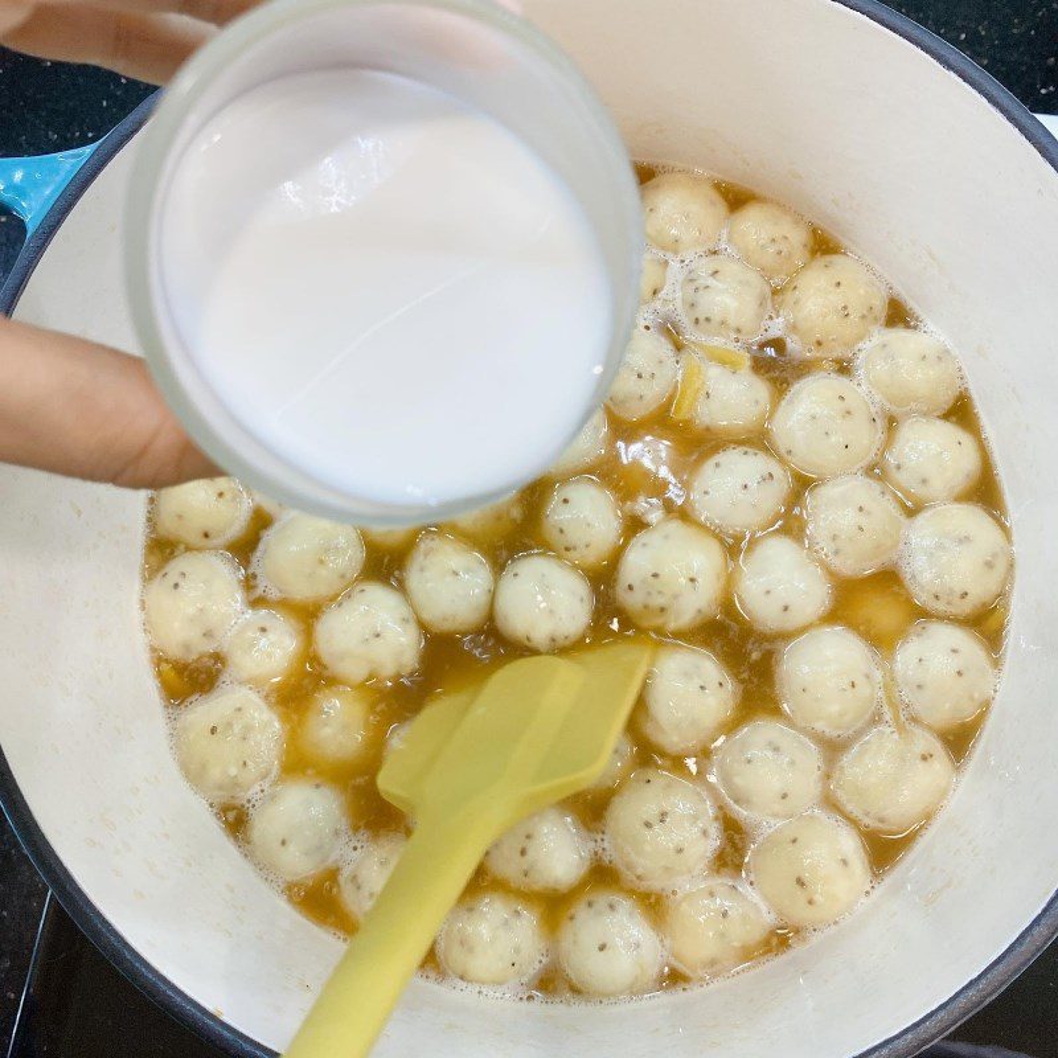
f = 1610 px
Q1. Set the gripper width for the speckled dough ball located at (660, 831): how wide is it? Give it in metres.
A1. 0.030m

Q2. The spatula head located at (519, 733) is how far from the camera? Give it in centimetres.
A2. 36.8cm

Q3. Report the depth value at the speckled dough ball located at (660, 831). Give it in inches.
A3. 15.3in

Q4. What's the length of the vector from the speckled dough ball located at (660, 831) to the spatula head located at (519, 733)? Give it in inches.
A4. 1.9in

